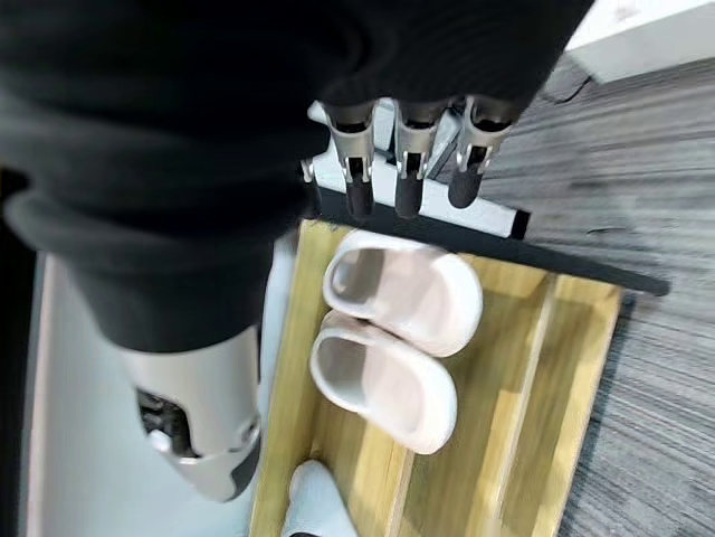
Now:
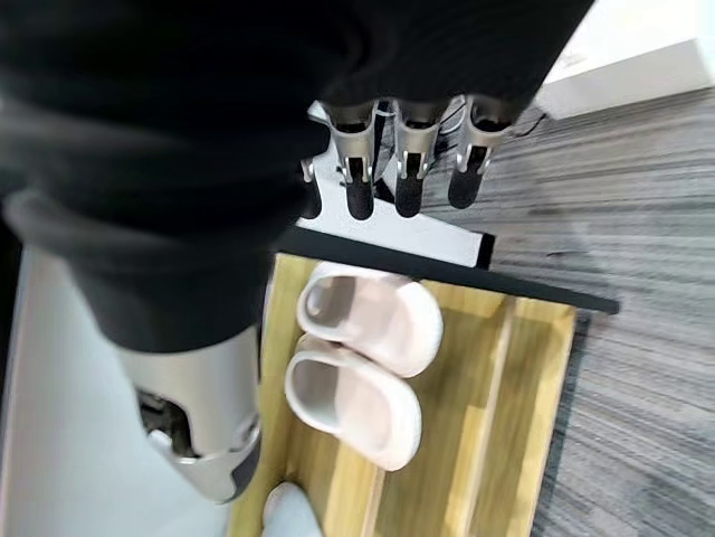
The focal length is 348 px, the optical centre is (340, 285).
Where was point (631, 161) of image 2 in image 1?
[687, 128]
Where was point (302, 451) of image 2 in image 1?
[327, 429]
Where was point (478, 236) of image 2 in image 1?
[512, 212]
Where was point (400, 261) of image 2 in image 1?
[437, 230]
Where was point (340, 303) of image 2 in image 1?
[367, 279]
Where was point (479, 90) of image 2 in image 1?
on the gripper
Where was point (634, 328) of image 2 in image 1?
[683, 311]
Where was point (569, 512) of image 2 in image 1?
[601, 502]
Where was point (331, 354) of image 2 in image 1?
[358, 331]
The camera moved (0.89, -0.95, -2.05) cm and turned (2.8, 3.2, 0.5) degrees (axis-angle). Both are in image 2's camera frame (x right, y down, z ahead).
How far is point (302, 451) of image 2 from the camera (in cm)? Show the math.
In image 1: (327, 429)
Lens distortion: small
With the camera's turn undone = (327, 429) rotated by (-2.8, -3.2, -0.5) degrees = (308, 450)
Shift in x = 308 - 302 = 6 px, too small to triangulate
Estimated depth ≈ 50.4 cm
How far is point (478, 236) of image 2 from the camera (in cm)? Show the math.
In image 1: (512, 212)
Lens distortion: small
With the camera's turn undone = (512, 212) rotated by (-2.8, -3.2, -0.5) degrees = (487, 230)
Shift in x = 487 - 478 = 9 px, too small to triangulate
Estimated depth ≈ 78.0 cm
